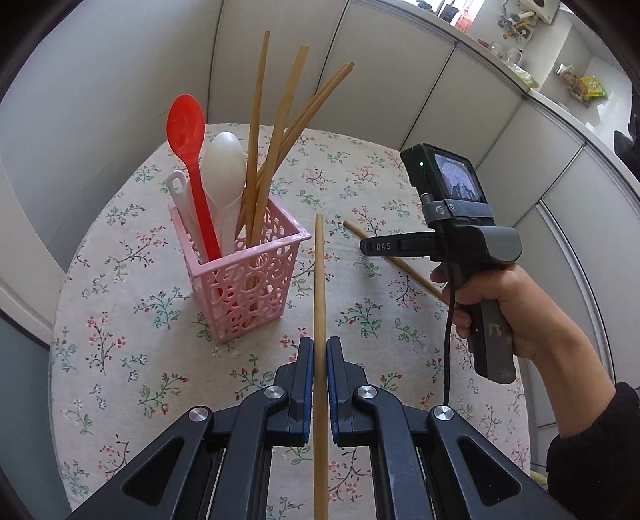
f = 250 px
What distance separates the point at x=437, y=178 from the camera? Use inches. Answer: Around 6.7in.
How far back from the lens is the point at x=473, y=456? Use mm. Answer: Around 45mm.
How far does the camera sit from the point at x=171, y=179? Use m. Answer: Around 0.135m.
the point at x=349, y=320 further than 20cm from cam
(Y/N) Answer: Y.
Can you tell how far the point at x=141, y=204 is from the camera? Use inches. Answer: Around 9.6in.
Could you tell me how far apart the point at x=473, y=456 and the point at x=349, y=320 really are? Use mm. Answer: Around 205mm.
